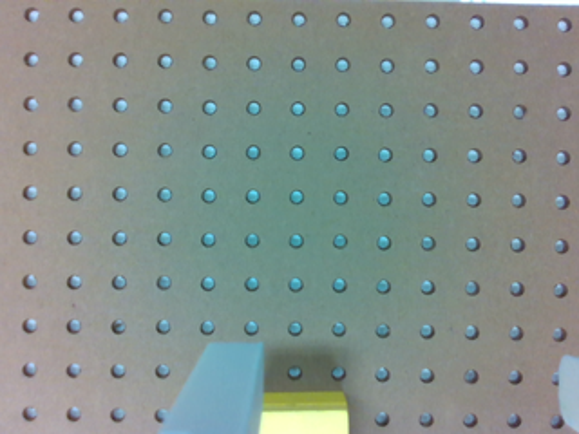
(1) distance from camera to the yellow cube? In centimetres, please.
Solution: 32.8 centimeters
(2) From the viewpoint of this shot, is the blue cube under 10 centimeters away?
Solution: No blue cube visible
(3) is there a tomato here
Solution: No
